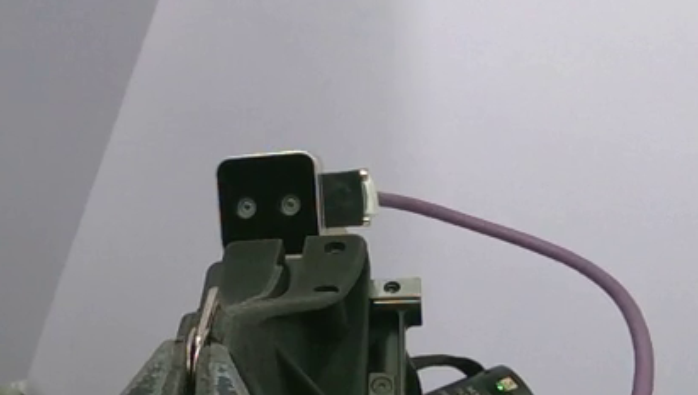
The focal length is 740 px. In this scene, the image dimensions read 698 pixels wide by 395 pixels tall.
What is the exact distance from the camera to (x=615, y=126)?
0.741 metres

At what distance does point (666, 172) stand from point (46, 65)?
0.653 metres

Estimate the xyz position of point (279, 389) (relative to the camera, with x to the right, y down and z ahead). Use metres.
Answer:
(-0.018, 0.048, 0.182)

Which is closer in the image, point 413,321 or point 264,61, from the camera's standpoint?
point 413,321

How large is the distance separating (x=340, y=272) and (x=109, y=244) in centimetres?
80.5

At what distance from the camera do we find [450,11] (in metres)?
0.798

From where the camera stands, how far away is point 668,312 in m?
0.725

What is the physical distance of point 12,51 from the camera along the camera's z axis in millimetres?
773

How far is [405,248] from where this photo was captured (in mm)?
814

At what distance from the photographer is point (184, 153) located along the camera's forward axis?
3.036ft

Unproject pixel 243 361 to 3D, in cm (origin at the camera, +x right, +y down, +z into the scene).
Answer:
(-2.3, 3.6, 15.7)

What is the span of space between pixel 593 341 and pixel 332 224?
1.704ft

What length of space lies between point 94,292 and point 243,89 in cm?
36.2

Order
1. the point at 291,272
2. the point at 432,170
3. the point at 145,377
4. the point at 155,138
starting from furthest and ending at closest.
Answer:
the point at 155,138 → the point at 432,170 → the point at 291,272 → the point at 145,377

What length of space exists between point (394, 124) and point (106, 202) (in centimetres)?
41.9

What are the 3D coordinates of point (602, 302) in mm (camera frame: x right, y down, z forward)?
(237, 102, 741)

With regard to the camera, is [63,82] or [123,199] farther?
[123,199]

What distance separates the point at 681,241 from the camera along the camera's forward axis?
721 mm

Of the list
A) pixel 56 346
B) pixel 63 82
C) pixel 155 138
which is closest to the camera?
pixel 63 82

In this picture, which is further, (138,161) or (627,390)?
(138,161)

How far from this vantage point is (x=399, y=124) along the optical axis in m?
0.818

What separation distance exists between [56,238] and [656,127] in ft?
2.383

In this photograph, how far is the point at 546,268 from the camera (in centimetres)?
75.9
